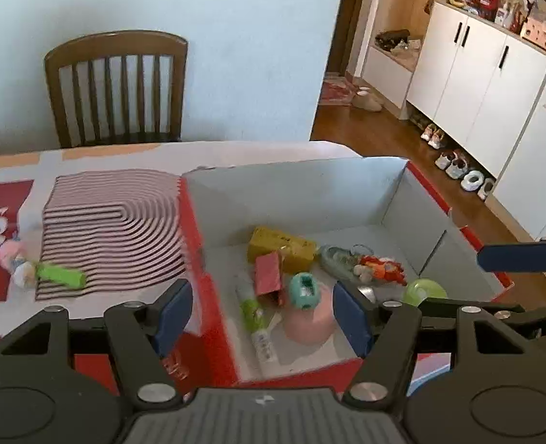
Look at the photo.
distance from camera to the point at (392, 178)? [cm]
Approximately 44.7 centimetres.
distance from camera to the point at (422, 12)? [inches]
Approximately 97.1 inches.
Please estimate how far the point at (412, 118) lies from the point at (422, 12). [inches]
Approximately 37.6 inches.
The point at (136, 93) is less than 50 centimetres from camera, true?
No.
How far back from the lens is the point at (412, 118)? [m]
Approximately 2.596 metres.
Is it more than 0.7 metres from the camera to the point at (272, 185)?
No.
